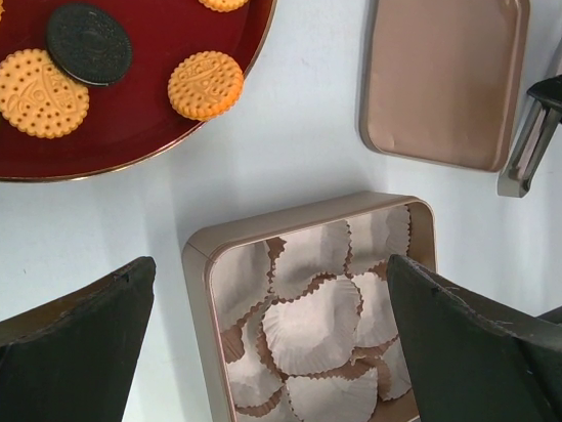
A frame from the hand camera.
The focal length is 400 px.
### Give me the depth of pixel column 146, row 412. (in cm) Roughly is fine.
29

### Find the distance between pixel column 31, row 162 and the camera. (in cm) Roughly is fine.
23

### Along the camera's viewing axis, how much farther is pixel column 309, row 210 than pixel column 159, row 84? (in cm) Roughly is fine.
5

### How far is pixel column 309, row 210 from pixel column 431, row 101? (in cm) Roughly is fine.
17

